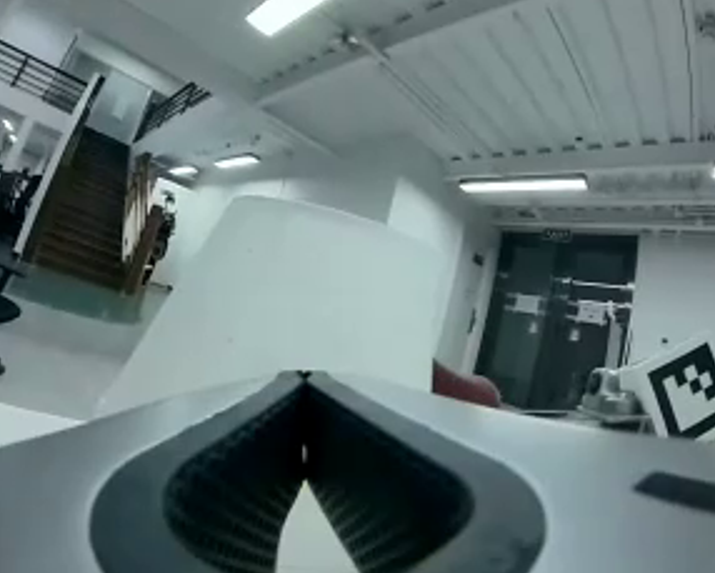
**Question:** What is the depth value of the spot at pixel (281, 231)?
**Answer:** approximately 19.4 centimeters

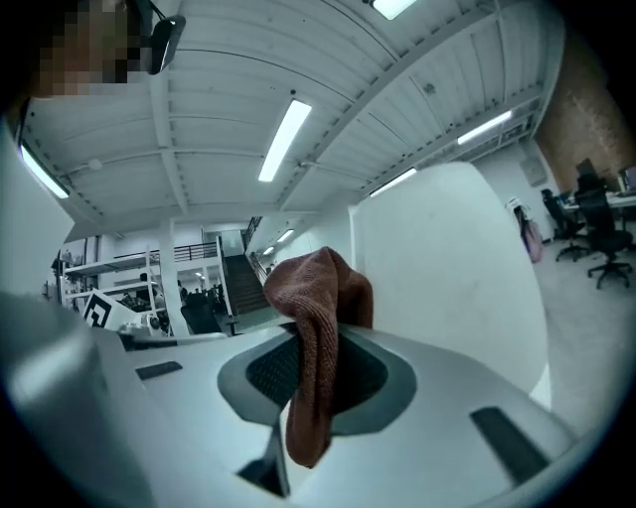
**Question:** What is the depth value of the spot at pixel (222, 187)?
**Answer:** approximately 229.0 centimeters

